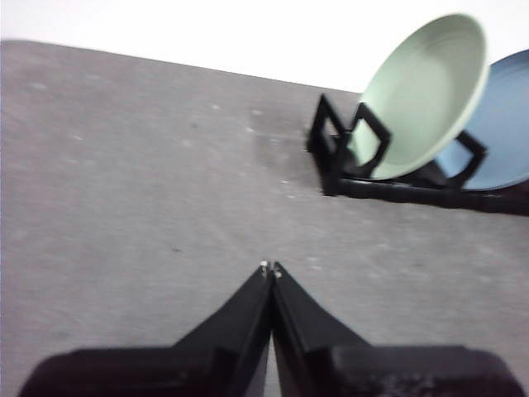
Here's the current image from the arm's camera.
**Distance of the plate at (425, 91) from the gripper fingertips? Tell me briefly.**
0.408 meters, roughly.

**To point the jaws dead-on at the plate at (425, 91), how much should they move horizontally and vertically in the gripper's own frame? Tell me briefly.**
You'd move 0.188 meters to the right and 0.034 meters up.

